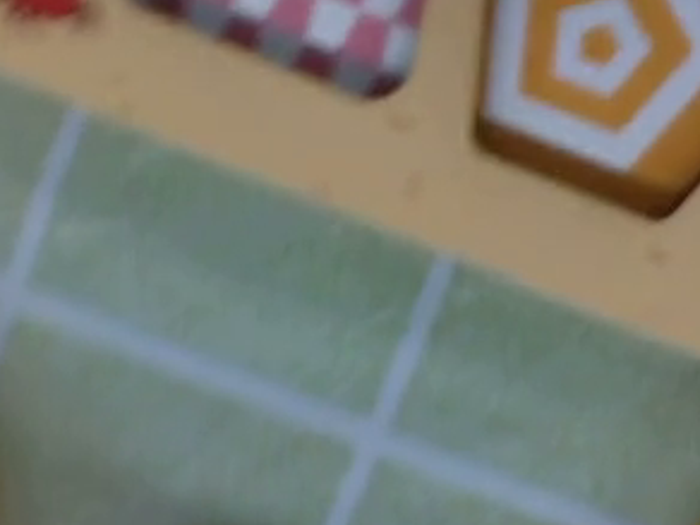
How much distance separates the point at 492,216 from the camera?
0.543 ft

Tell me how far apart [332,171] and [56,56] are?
0.03m

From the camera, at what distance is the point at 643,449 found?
6.86 inches

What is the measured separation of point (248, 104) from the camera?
16.5 centimetres

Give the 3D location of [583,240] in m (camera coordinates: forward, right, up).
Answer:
(0.166, 0.026, 0.002)

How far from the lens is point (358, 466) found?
0.17 m

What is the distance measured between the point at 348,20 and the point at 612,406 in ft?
0.18

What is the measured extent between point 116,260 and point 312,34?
0.116 feet

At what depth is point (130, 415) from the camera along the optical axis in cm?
17.4

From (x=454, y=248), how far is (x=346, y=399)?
0.02 metres

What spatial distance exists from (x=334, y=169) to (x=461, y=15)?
22mm

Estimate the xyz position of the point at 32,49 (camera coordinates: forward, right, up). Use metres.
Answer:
(0.164, -0.036, 0.024)

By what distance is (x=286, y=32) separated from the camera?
6.59 inches

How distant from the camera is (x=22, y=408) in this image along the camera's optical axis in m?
0.17

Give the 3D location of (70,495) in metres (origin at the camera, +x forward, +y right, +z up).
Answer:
(0.175, -0.034, -0.028)

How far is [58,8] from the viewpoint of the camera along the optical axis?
0.537ft

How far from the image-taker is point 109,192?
0.17m

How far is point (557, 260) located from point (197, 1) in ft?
0.17
